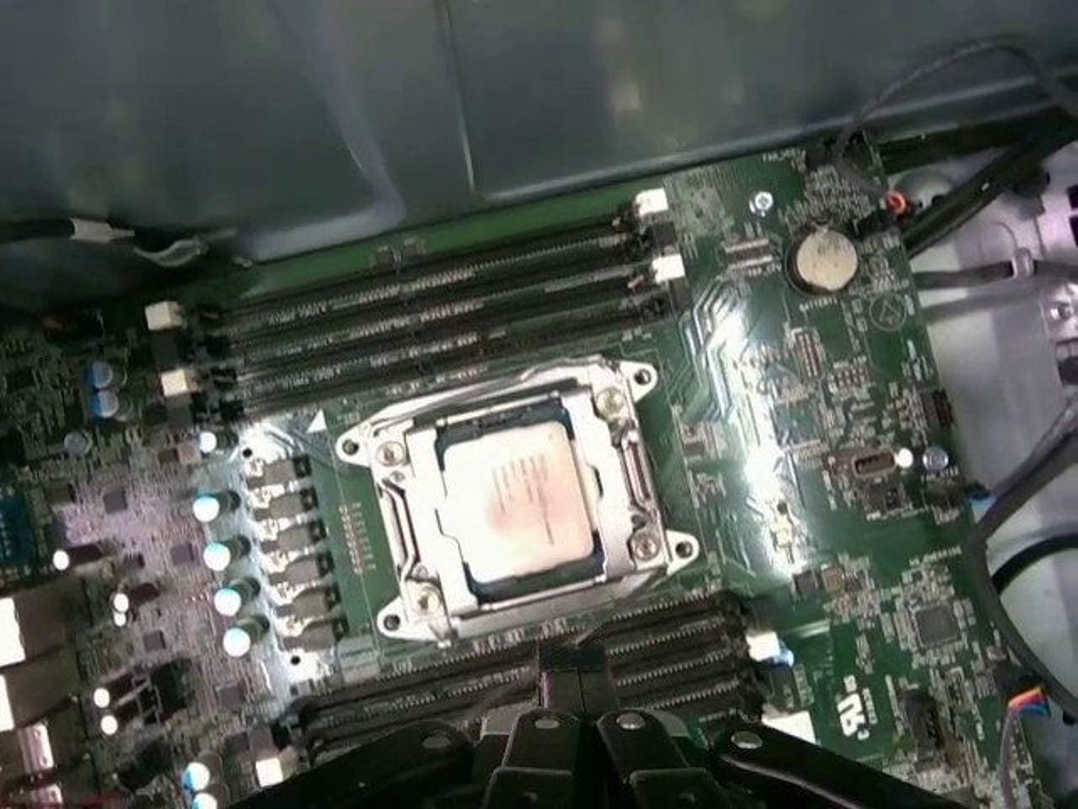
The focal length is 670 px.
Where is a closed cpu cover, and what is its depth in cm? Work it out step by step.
Position in the image: (625, 462)
Opposite edges: (387, 531), (650, 464)
Apparent size = sqrt((650 - 387)^2 + (531 - 464)^2) = 271 px
Actual size ≈ 8.3 cm
Depth = focal length * actual size / apparent size = 670 * 8.3 / 271 = 20.5 cm
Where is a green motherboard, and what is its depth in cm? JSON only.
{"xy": [794, 439], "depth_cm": 21.5}
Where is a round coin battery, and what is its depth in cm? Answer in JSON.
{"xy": [824, 260], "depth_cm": 21.1}
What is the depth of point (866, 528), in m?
0.21
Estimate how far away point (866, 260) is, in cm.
21.9
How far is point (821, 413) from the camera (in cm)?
21.6
